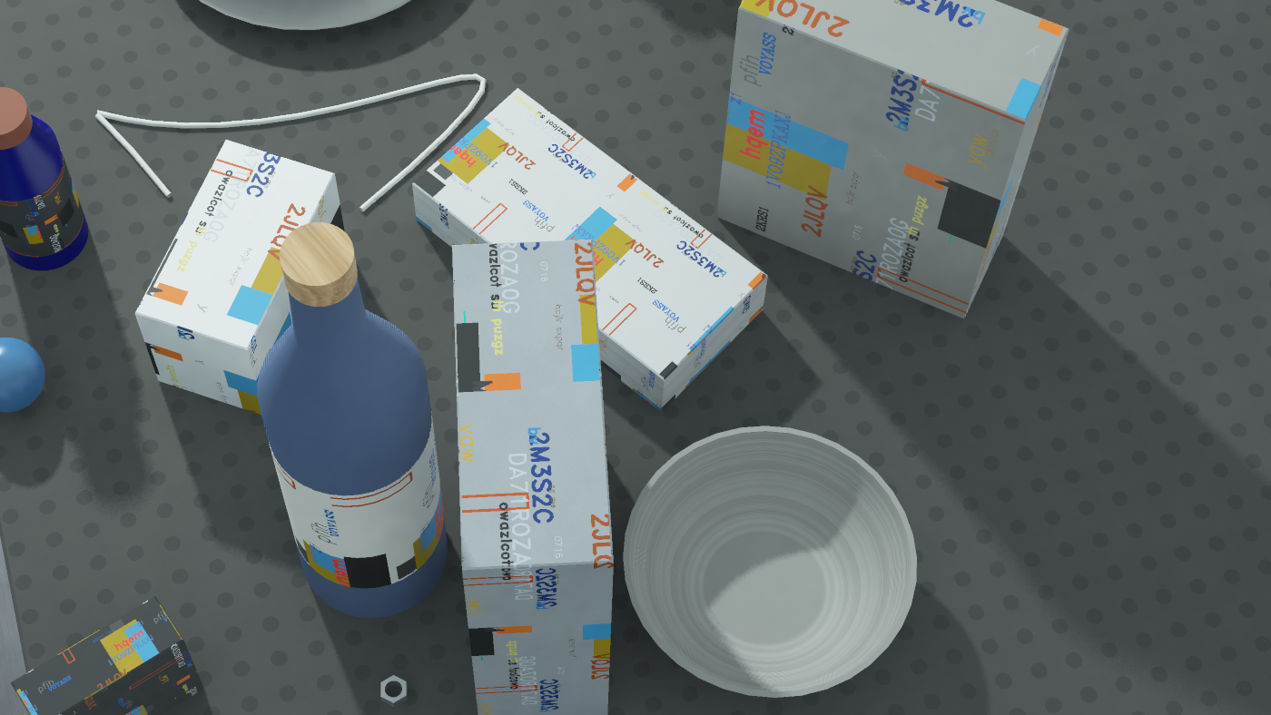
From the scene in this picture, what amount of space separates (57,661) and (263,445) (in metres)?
0.181

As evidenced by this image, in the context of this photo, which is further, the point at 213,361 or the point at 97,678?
the point at 213,361

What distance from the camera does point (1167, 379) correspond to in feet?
4.071

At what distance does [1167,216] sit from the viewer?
129.1 centimetres

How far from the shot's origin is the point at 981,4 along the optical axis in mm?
1116

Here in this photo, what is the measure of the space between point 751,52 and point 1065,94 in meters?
0.273

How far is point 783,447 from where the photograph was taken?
1.179m

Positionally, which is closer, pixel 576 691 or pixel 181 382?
pixel 576 691

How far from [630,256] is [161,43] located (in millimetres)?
323

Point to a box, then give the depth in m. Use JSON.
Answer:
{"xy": [231, 273], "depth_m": 1.171}

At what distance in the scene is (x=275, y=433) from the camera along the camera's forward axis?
1.005m

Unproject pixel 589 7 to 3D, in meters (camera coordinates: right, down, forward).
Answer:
(-0.027, -0.208, 1.350)

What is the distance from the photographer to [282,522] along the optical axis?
1188 mm

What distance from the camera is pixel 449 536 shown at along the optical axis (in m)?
1.187

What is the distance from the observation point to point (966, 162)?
3.718 ft

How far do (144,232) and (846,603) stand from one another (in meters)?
0.443

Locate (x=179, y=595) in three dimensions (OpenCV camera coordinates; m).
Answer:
(-0.235, 0.123, 1.167)
